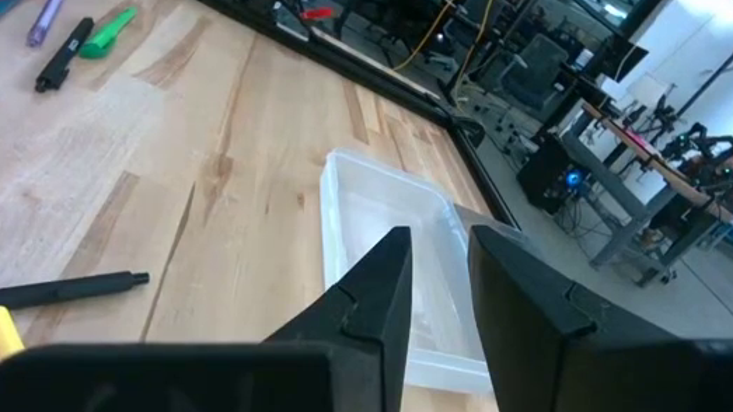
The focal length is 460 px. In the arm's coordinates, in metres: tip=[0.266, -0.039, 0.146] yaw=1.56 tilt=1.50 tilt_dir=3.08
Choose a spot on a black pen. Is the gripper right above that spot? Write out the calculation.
Black pen: at (46, 293)
Spot straight below the gripper: below the picture
Gap right in the picture: about -0.114 m
Gap up in the picture: about 0.073 m
Picture right, in the arm's axes = (cos(yaw), sin(yaw)) = (cos(1.56), sin(1.56)) = (0.011, 1.000)
Picture up, in the arm's axes = (-sin(yaw), cos(yaw)) = (-1.000, 0.011)
Move = gap right * picture right + gap up * picture up = -0.114 * (0.011, 1.000) + 0.073 * (-1.000, 0.011) = (-0.074, -0.113) m
Target = tip + move = (0.266, -0.039) + (-0.074, -0.113) = (0.192, -0.152) m
Distance to move = sqrt((-0.074)^2 + (-0.113)^2) = 0.135 m
Lined up (within 0.02 m)? 0.135 >= 0.02, so no
